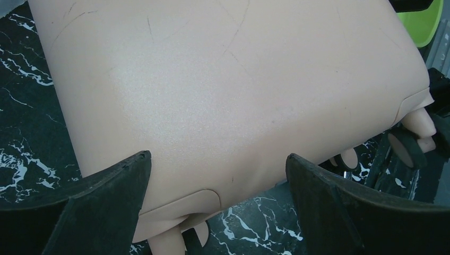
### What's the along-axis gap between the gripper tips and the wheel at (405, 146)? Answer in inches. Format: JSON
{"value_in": 3.0}

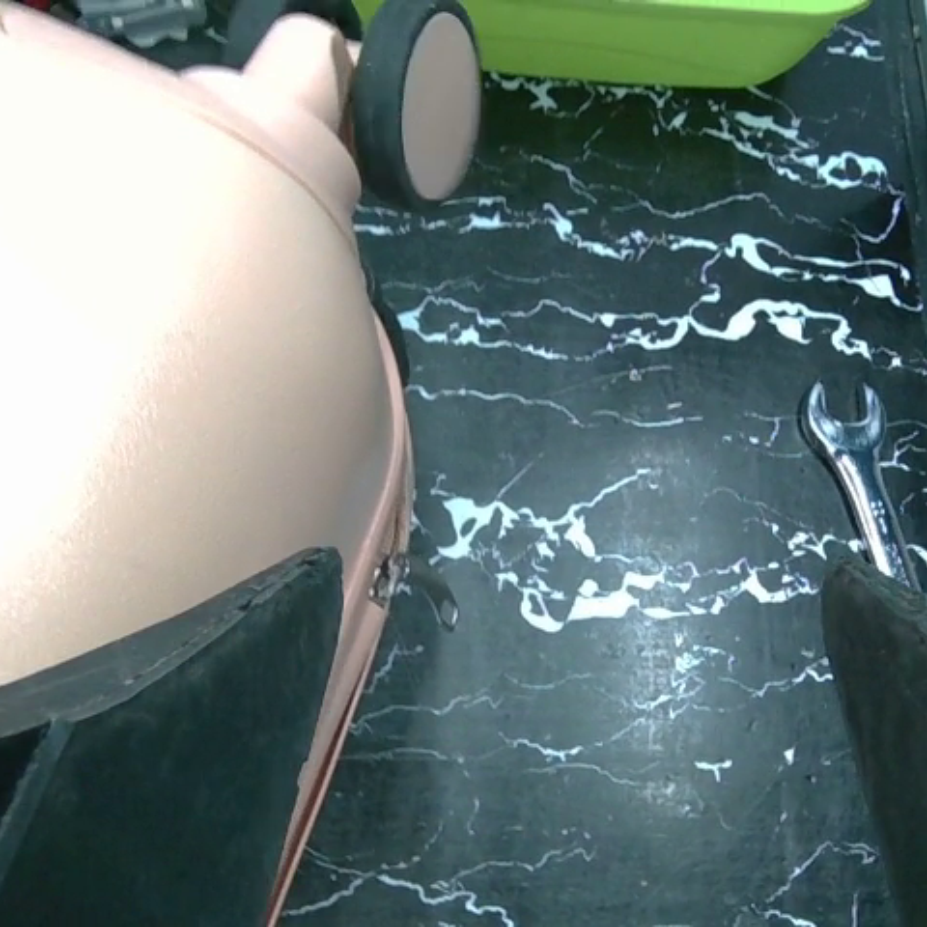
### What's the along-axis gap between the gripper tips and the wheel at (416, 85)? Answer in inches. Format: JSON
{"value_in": 4.7}

